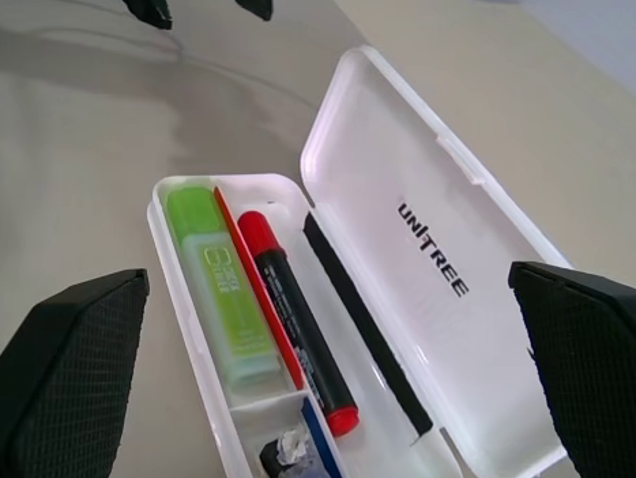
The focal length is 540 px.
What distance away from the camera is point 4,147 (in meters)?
0.294

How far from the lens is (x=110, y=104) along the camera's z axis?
0.351m

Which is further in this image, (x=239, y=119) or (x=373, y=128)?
(x=239, y=119)

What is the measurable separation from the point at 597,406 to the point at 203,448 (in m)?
0.168

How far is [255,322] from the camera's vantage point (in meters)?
0.242

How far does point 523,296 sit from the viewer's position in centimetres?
10.0

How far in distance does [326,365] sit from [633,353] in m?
0.176

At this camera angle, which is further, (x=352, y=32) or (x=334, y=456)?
(x=352, y=32)

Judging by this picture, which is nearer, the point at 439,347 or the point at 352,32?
the point at 439,347

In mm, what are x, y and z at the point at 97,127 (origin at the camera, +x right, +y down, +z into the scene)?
(-138, -70, 331)

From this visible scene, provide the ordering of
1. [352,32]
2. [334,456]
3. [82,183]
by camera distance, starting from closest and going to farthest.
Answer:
[334,456] → [82,183] → [352,32]

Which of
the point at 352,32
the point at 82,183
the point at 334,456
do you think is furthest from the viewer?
the point at 352,32

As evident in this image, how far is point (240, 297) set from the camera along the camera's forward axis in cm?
24.9

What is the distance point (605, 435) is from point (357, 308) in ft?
0.673

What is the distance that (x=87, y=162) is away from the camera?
12.03 inches

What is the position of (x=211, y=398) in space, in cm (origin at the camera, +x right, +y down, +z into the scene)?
(-4.1, 6.1, 20.4)

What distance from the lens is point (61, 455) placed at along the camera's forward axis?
0.208ft

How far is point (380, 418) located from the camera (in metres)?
0.247

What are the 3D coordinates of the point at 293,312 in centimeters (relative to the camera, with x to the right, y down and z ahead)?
(-1.2, 3.5, 25.2)

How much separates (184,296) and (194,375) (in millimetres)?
35

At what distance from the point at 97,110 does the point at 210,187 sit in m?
0.108

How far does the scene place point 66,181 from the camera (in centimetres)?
29.0

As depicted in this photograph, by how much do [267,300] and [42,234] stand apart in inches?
4.61
